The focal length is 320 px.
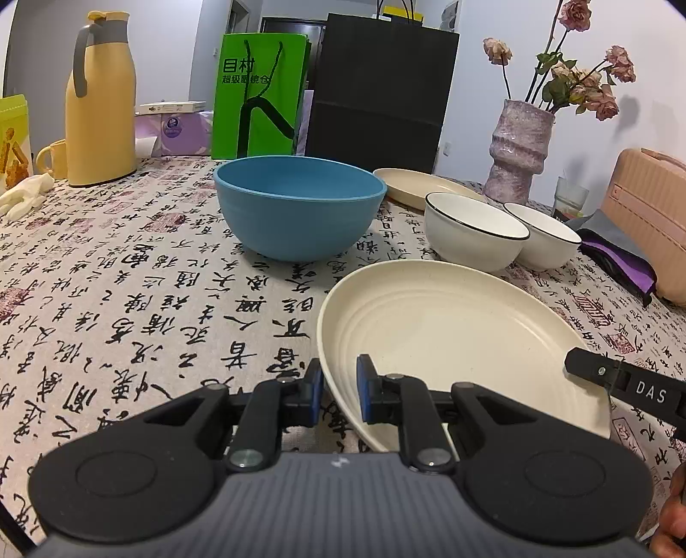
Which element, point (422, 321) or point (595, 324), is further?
point (595, 324)

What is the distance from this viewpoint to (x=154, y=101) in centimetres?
223.2

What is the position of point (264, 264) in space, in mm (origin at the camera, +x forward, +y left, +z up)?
(278, 68, 19)

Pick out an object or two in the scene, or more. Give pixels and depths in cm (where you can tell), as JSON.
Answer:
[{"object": "yellow jug", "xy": [100, 99], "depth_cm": 34.9}, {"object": "calligraphy-print tablecloth", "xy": [150, 292], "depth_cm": 21.9}, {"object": "blue bowl", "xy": [299, 210], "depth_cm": 21.7}, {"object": "yellow mug", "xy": [53, 158]}, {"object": "green bag", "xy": [259, 92], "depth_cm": 54.9}, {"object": "cream ribbed plate", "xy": [450, 338], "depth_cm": 22.0}]

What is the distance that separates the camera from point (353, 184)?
1.063 ft

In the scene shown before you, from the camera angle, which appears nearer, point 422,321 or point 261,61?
point 422,321

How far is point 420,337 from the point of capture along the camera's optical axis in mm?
217

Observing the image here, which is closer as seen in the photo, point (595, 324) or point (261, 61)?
point (595, 324)

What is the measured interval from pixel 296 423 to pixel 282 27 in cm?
547.7

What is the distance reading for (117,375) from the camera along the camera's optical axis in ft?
0.493

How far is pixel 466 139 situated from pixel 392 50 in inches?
55.54

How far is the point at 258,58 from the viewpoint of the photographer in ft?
1.673

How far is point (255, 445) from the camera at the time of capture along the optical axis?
63 mm

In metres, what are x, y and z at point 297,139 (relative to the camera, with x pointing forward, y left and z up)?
(0.648, 0.097, 0.321)

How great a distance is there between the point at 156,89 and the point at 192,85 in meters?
0.356

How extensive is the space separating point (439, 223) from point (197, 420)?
27.6cm

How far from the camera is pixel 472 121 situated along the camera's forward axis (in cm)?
158.8

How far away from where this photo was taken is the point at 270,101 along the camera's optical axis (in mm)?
561
